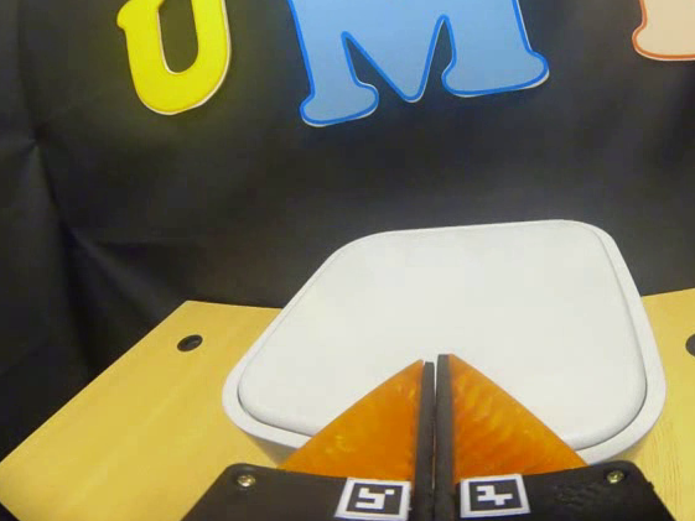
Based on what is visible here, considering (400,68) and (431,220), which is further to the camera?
(431,220)

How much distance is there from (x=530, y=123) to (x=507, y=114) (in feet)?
0.106

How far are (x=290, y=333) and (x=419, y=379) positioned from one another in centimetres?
10.0

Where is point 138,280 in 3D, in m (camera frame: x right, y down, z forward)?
(-0.484, 0.067, 0.825)

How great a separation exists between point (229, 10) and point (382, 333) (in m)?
0.559

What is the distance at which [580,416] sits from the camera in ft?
0.399

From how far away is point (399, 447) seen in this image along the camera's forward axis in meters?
0.099

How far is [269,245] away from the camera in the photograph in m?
0.651

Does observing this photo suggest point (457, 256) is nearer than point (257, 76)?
Yes

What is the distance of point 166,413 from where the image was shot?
518 mm

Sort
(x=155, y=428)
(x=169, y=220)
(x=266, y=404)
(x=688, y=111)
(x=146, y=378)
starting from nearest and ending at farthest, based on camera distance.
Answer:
(x=266, y=404)
(x=688, y=111)
(x=155, y=428)
(x=146, y=378)
(x=169, y=220)

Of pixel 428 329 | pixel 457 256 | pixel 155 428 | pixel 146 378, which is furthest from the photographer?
pixel 146 378

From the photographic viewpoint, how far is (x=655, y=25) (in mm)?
292

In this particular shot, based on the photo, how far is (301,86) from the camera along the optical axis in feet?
1.617

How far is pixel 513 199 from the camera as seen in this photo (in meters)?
0.482

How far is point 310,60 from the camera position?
18.36 inches

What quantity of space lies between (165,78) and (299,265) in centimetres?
42.7

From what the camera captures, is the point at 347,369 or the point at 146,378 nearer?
the point at 347,369

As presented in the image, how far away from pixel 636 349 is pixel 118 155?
841mm

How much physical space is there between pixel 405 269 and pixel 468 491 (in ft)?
0.656

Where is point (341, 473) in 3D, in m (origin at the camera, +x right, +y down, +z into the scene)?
(-0.005, 0.062, 0.088)

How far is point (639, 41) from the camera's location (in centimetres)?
31.3

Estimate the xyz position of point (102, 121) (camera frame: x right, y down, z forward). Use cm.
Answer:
(-52.2, -28.2, 65.4)
